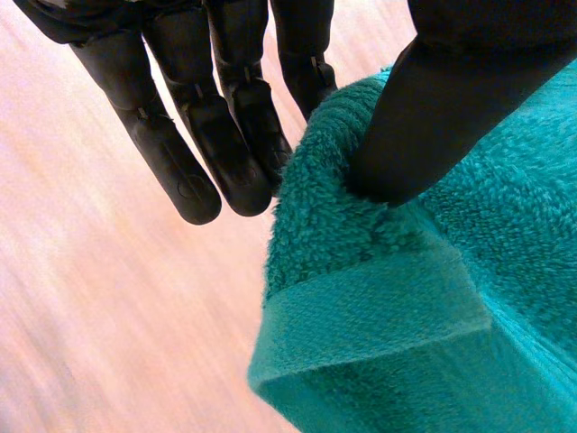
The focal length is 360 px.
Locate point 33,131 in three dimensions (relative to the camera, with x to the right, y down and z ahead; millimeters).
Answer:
(-316, -109, 433)

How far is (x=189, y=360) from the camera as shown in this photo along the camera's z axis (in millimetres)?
494

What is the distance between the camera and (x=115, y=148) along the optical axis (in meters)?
0.45

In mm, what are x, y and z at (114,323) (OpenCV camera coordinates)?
(-235, 139, 471)

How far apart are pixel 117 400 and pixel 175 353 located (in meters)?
0.10

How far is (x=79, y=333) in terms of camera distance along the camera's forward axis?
1.535 ft

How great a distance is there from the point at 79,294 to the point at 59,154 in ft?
0.60

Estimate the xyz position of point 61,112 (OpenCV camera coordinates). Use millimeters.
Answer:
(-281, -133, 433)

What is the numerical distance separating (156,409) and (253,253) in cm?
26.1

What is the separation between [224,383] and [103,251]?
250mm

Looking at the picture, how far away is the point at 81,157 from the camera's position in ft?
1.46

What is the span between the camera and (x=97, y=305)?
18.38 inches

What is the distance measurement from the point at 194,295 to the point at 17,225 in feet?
0.79

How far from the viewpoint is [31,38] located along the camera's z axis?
1.363ft

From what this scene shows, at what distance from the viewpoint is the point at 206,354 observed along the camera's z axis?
0.50 metres

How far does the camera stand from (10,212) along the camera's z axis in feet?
1.47

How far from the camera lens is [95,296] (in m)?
0.47

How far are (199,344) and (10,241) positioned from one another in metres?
0.28
